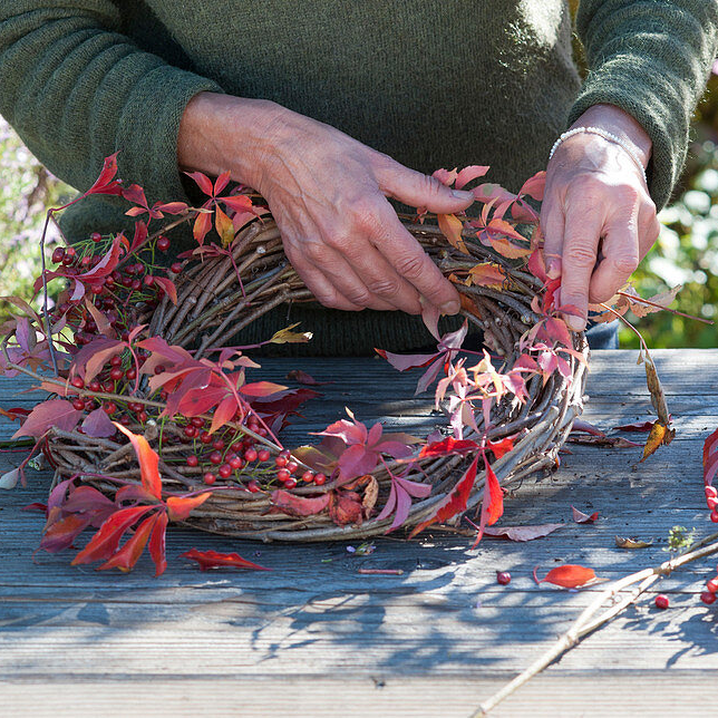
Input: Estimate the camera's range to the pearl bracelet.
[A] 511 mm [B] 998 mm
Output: [B]
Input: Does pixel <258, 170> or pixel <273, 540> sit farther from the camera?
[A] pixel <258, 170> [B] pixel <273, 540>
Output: [A]
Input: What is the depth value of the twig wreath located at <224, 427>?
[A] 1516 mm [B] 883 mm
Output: [B]
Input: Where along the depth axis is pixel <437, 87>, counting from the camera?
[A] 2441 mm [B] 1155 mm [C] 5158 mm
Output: [B]
